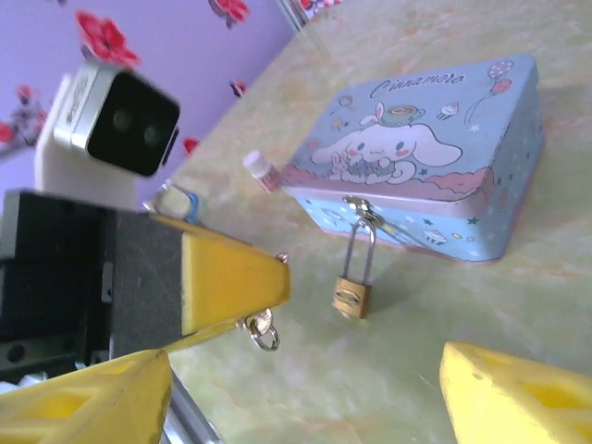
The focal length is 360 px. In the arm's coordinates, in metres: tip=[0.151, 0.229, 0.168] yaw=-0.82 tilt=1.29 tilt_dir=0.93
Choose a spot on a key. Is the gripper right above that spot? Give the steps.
Key: at (261, 326)
Going straight down, the gripper lands: below the image
Offset right in the image: about -0.035 m
Offset up in the image: about 0.034 m
Image right, in the arm's axes = (cos(yaw), sin(yaw)) = (cos(-0.82), sin(-0.82)) = (0.682, -0.731)
Image up, in the arm's axes = (-sin(yaw), cos(yaw)) = (0.731, 0.682)
Move = offset right * image right + offset up * image up = -0.035 * (0.682, -0.731) + 0.034 * (0.731, 0.682) = (0.001, 0.049) m
Target = tip + move = (0.151, 0.229) + (0.001, 0.049) = (0.152, 0.278) m
Distance to move = sqrt(0.001^2 + 0.049^2) = 0.049 m
Lined up (within 0.02 m)? 0.049 >= 0.02, so no
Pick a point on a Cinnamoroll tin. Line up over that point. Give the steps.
Cinnamoroll tin: at (416, 176)
Going straight down, the gripper lands: below the image
Offset right in the image: about 0.037 m
Offset up in the image: about 0.145 m
Image right, in the arm's axes = (cos(yaw), sin(yaw)) = (cos(-0.82), sin(-0.82)) = (0.682, -0.731)
Image up, in the arm's axes = (-sin(yaw), cos(yaw)) = (0.731, 0.682)
Move = offset right * image right + offset up * image up = 0.037 * (0.682, -0.731) + 0.145 * (0.731, 0.682) = (0.131, 0.072) m
Target = tip + move = (0.151, 0.229) + (0.131, 0.072) = (0.282, 0.301) m
Distance to move = sqrt(0.131^2 + 0.072^2) = 0.149 m
Lined up to begin with (within 0.02 m)? 0.149 >= 0.02, so no
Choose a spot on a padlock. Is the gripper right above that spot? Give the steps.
Padlock: at (352, 294)
Going straight down, the gripper lands: below the image
Offset right in the image: about -0.041 m
Offset up in the image: about 0.116 m
Image right, in the arm's axes = (cos(yaw), sin(yaw)) = (cos(-0.82), sin(-0.82)) = (0.682, -0.731)
Image up, in the arm's axes = (-sin(yaw), cos(yaw)) = (0.731, 0.682)
Move = offset right * image right + offset up * image up = -0.041 * (0.682, -0.731) + 0.116 * (0.731, 0.682) = (0.057, 0.109) m
Target = tip + move = (0.151, 0.229) + (0.057, 0.109) = (0.208, 0.338) m
Distance to move = sqrt(0.057^2 + 0.109^2) = 0.123 m
Lined up (within 0.02 m)? 0.123 >= 0.02, so no
